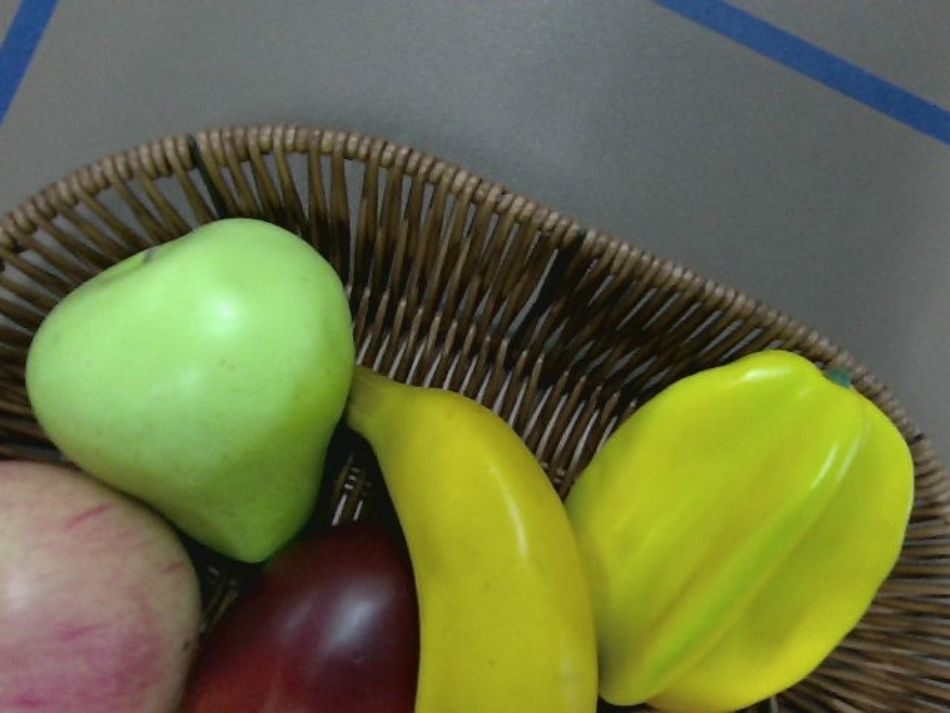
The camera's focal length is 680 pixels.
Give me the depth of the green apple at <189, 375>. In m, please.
0.144
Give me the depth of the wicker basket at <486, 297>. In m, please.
0.209
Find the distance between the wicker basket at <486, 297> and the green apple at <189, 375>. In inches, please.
3.7
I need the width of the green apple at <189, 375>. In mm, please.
66
